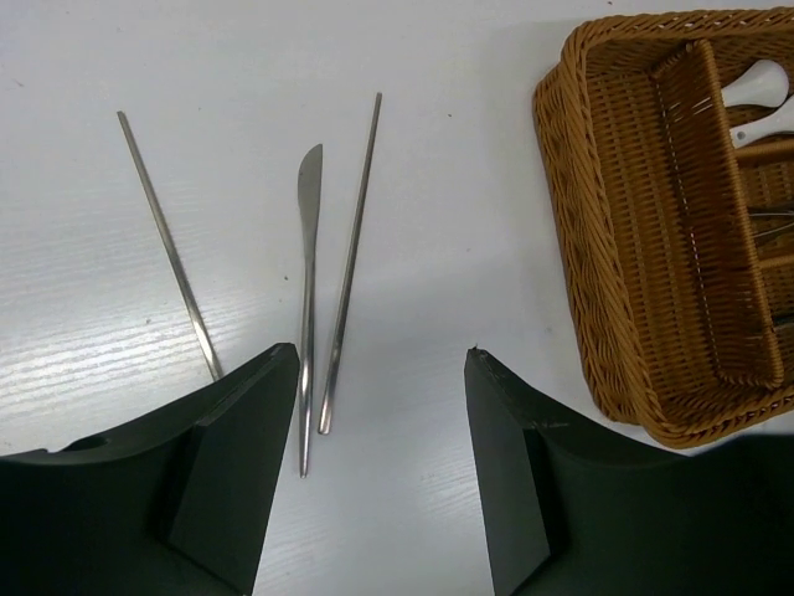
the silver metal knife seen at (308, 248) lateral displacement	Left: 53 mm.
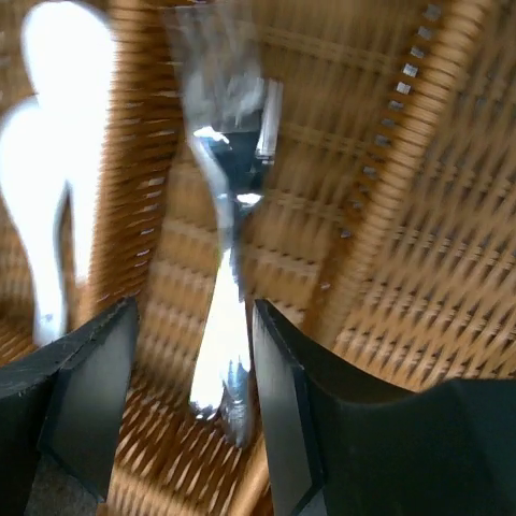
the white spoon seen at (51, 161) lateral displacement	Left: 67 mm.
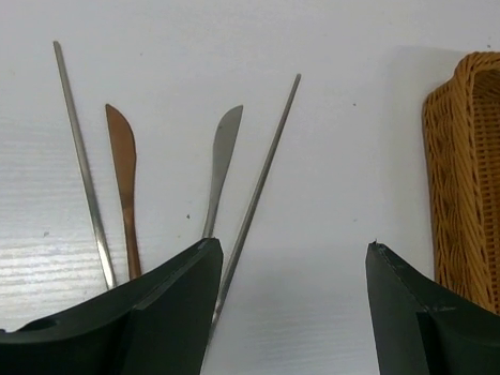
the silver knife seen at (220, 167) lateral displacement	Left: 58 mm.
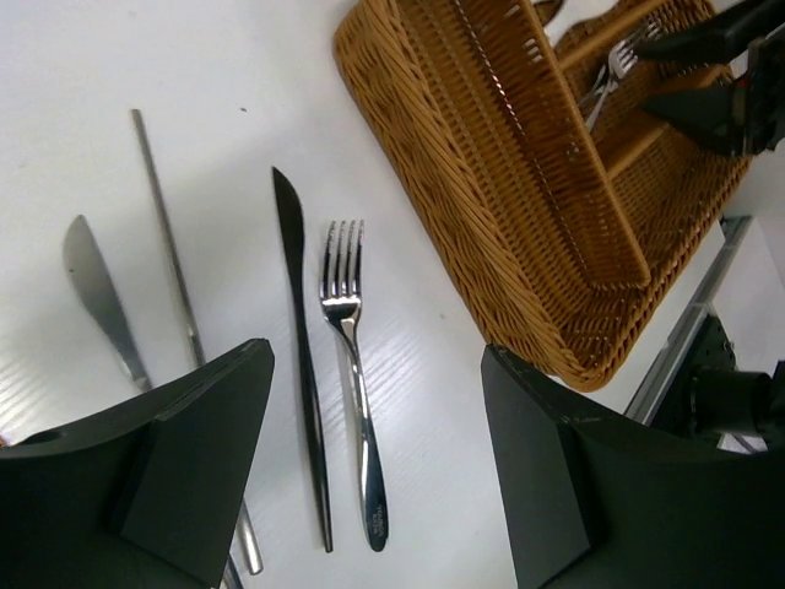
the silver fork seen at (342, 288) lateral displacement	Left: 24 mm.
